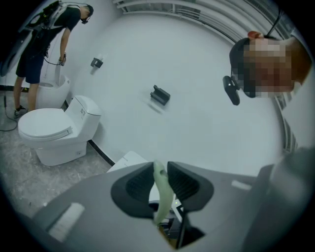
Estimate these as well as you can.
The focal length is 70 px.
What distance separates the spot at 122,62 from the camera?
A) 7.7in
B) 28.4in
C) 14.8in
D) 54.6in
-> B
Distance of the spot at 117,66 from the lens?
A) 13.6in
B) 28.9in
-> B
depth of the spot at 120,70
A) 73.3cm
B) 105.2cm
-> A
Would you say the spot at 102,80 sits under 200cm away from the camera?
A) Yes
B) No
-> A
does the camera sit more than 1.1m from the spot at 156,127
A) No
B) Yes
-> A
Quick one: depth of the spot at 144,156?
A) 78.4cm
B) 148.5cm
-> A
